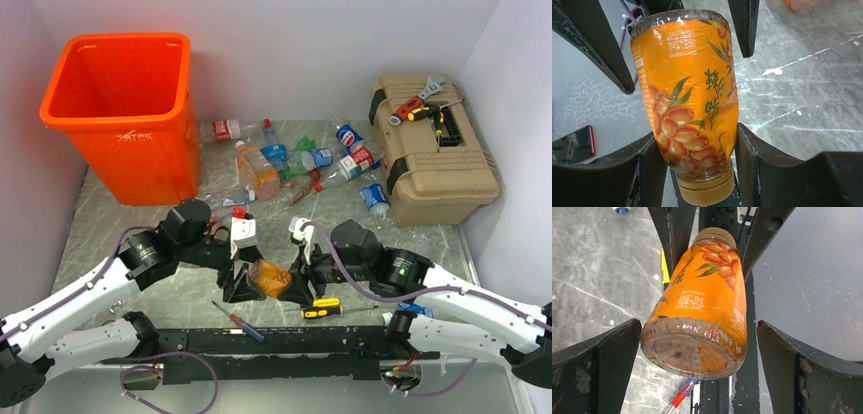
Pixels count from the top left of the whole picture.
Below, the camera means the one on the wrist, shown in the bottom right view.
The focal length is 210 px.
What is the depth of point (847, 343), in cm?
44.9
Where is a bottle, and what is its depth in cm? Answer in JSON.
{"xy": [705, 302], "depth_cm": 10.7}
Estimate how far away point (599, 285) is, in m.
0.343
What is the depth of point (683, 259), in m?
0.144
